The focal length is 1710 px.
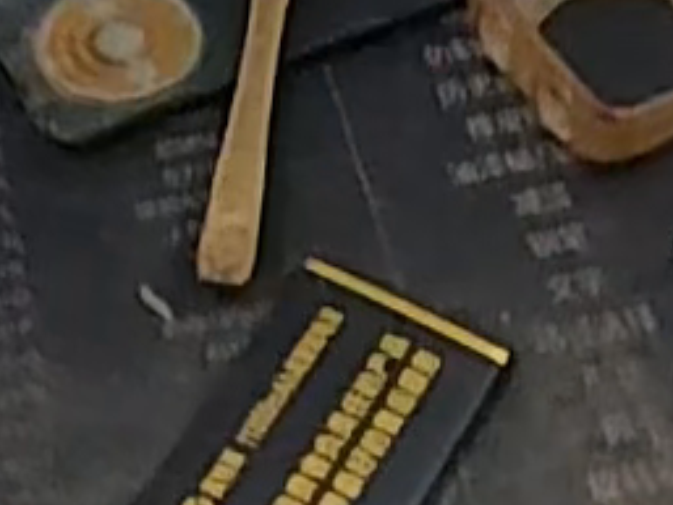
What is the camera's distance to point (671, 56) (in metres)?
0.399

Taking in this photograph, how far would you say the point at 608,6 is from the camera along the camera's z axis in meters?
0.406

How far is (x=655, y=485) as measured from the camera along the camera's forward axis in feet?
1.106

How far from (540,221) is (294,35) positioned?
0.236 ft

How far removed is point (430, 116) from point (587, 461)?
0.301 feet

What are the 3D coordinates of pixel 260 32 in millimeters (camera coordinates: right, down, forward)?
(-17, -50, 385)

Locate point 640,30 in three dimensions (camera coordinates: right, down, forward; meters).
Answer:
(0.071, -0.052, 0.402)

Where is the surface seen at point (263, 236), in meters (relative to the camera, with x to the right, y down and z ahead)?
(-0.016, -0.003, 0.363)

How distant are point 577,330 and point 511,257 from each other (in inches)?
0.88

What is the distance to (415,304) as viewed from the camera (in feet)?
1.147

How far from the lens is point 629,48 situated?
39.8 centimetres

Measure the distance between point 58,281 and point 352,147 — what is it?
72 mm

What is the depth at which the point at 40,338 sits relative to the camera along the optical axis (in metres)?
0.356

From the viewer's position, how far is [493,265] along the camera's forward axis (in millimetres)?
366

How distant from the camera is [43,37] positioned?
0.398 metres

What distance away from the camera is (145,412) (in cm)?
34.6
